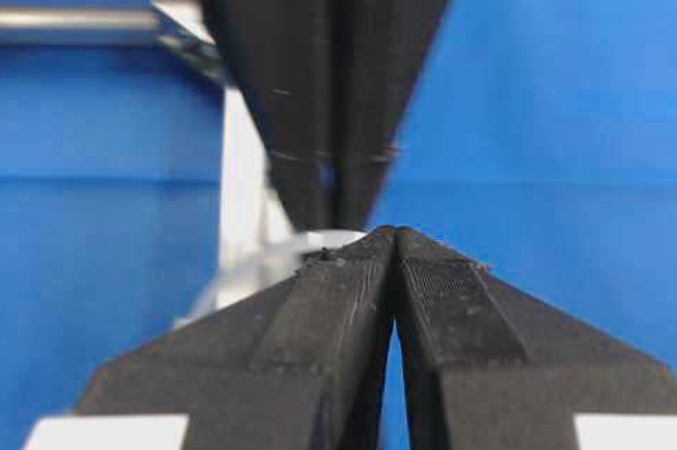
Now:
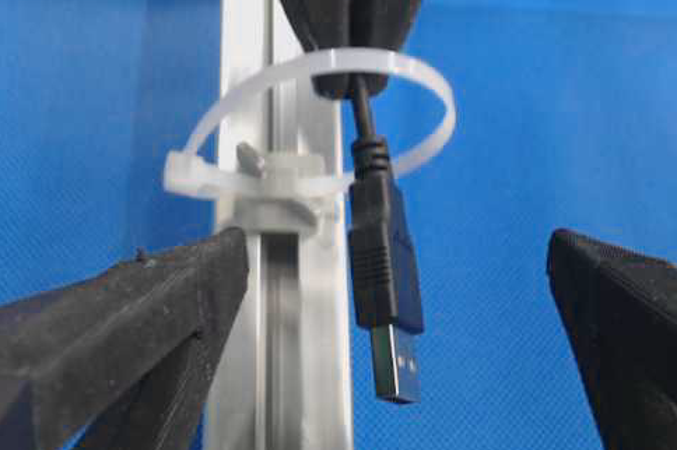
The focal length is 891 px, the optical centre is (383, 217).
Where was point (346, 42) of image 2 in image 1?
[323, 225]
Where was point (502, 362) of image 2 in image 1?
out of view
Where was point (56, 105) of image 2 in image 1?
[81, 280]
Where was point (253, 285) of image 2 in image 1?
hidden
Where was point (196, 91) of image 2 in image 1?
[201, 264]
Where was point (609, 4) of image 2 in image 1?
[560, 177]
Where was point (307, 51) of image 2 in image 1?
[288, 232]
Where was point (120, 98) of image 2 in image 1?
[136, 272]
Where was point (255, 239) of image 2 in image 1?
hidden
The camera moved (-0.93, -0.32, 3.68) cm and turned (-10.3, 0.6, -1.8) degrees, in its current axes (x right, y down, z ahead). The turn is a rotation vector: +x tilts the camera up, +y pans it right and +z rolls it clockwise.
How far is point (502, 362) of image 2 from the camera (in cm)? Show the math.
Match in image 1: out of view, so can't triangulate
Depth by eye ≈ 21.9 cm
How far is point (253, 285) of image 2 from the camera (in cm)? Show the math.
Match in image 1: hidden, so can't triangulate
Depth by eye ≈ 18.7 cm
